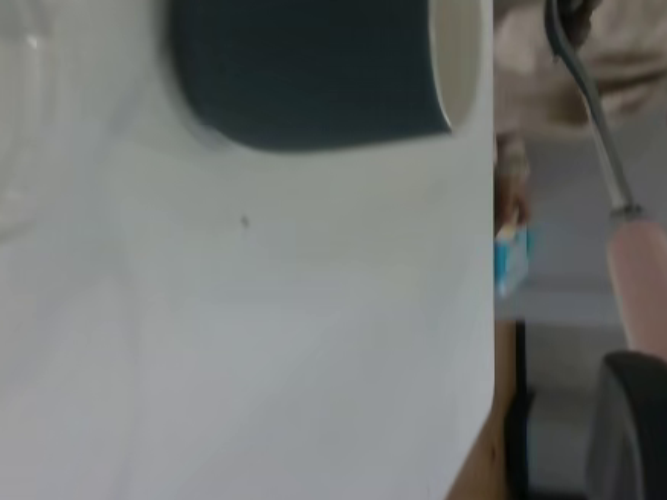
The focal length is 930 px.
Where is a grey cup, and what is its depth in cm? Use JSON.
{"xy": [299, 16], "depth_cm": 28.3}
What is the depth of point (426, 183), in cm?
61.6
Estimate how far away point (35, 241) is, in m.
0.247
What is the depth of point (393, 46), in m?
0.274
